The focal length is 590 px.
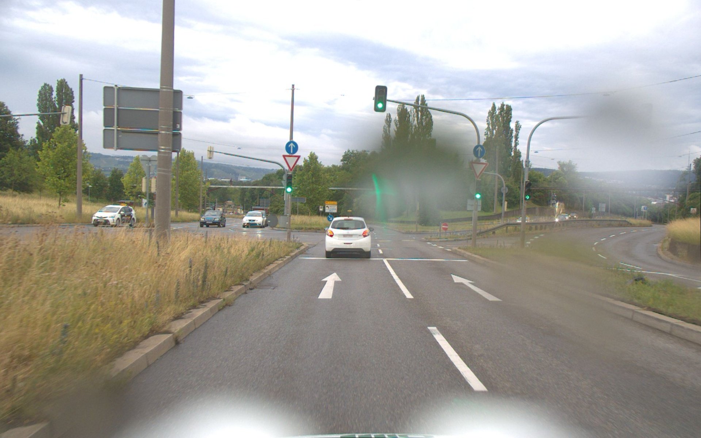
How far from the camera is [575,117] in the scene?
26.0m

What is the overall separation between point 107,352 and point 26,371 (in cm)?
69

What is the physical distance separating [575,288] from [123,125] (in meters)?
11.6

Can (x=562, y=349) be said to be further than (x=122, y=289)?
No

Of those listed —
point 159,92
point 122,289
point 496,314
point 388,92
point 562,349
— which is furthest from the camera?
point 388,92

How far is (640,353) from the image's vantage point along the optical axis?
22.4 ft

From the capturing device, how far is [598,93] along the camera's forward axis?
140ft

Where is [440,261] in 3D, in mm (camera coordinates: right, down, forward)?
(2883, 1507, 20228)

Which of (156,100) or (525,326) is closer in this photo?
(525,326)

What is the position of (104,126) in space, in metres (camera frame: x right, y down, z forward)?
(-6.51, -2.19, 15.28)

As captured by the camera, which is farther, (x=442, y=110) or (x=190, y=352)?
(x=442, y=110)

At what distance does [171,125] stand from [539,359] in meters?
11.5

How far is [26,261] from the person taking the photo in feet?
28.6

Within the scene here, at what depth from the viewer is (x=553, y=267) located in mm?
16000

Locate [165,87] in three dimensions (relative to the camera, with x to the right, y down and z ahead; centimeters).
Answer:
(-484, -311, 1497)

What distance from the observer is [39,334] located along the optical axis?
17.2 ft

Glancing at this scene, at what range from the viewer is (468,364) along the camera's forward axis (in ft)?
20.5

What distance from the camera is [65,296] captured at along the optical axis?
661cm

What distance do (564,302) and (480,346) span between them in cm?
456

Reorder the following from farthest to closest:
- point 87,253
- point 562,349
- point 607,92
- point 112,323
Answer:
1. point 607,92
2. point 87,253
3. point 562,349
4. point 112,323

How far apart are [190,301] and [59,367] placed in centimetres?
459

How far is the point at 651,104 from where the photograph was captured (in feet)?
82.6

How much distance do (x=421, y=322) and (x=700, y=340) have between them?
3.60 m
